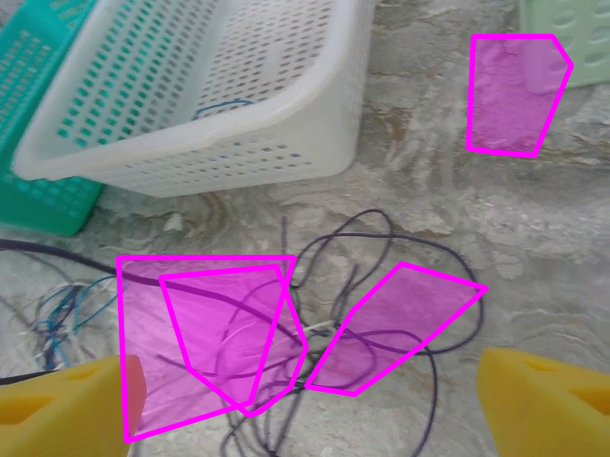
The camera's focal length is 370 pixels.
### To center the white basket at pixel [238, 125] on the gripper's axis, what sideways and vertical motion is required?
3.0 centimetres left, 4.4 centimetres up

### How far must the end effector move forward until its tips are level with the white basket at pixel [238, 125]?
9.5 centimetres

